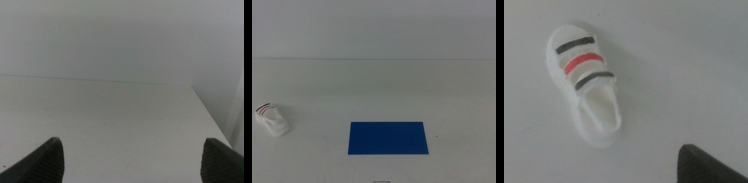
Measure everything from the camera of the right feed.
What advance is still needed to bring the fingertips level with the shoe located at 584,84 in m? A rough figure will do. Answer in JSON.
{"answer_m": 0.16}

